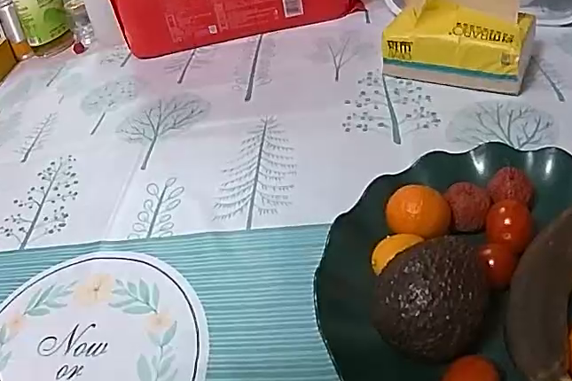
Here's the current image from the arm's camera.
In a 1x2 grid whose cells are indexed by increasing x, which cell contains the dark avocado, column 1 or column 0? Column 1.
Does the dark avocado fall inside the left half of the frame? No.
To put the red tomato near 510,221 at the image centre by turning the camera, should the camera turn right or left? Right.
